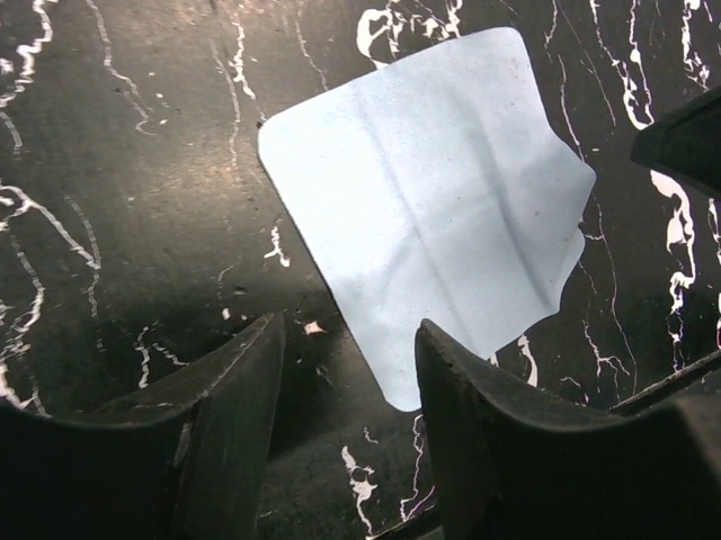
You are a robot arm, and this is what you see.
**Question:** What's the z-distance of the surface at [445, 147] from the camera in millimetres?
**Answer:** 194

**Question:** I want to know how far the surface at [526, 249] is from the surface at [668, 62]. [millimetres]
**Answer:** 139

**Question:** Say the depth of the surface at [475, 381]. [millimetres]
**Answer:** 90

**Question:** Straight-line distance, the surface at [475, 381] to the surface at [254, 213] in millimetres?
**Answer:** 109

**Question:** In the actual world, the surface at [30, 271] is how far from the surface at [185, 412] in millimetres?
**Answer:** 109

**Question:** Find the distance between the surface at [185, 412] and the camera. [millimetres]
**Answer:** 72

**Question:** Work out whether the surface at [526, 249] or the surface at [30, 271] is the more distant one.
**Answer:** surface at [526, 249]

